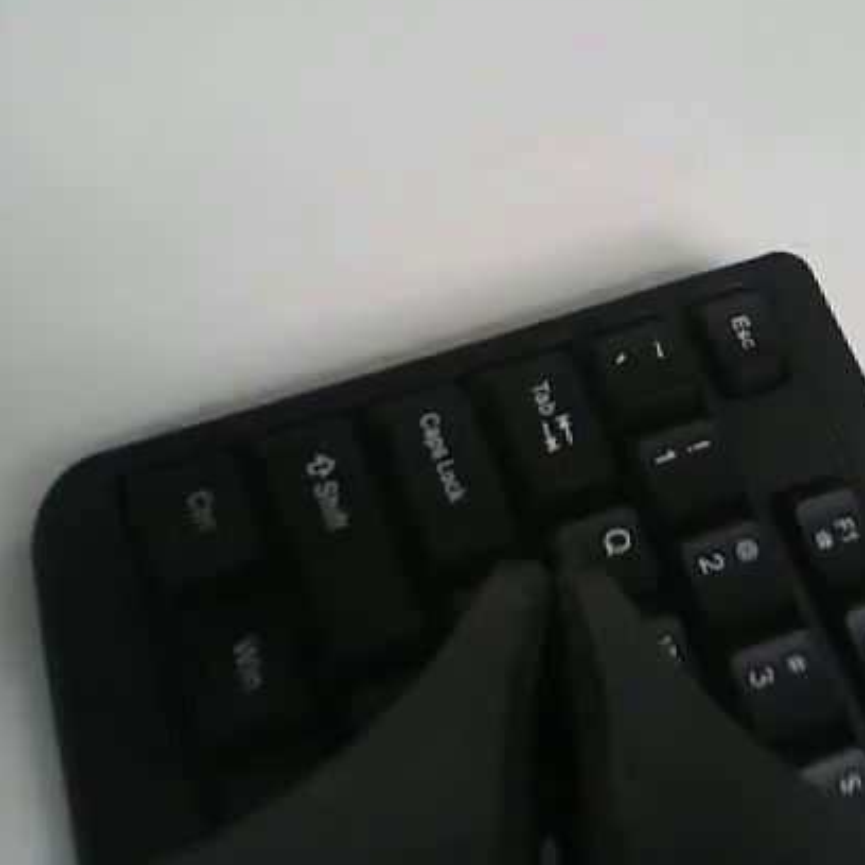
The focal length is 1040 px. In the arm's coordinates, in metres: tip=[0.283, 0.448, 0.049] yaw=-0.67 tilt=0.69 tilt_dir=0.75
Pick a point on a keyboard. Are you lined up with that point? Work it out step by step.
Keyboard: pixel (253, 573)
Going straight down, the gripper lands at: (494, 713)
Gap right in the image: about -0.039 m
Gap up in the image: about 0.019 m
Image right, in the arm's axes = (cos(yaw), sin(yaw)) = (cos(-0.67), sin(-0.67)) = (0.784, -0.621)
Image up, in the arm's axes = (-sin(yaw), cos(yaw)) = (0.621, 0.784)
Move = gap right * image right + gap up * image up = -0.039 * (0.784, -0.621) + 0.019 * (0.621, 0.784) = (-0.019, 0.039) m
New position = tip + move = (0.283, 0.448) + (-0.019, 0.039) = (0.264, 0.487) m
Length of the move = sqrt((-0.019)^2 + 0.039^2) = 0.043 m
Lined up (within 0.02 m)? 0.043 >= 0.02, so no
